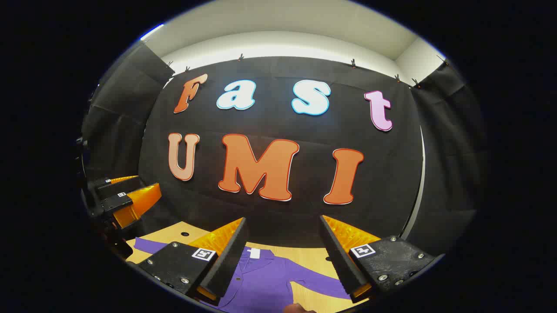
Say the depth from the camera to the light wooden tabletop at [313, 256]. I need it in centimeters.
Somewhere near 60.0 centimeters.

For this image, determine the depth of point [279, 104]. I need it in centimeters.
61.7 centimeters from the camera.

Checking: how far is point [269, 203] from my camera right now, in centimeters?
Point [269, 203] sits about 63.2 centimeters away.

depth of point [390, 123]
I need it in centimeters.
Around 58.5 centimeters.

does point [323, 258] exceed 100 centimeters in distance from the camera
Nope.

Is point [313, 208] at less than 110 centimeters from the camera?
Yep.

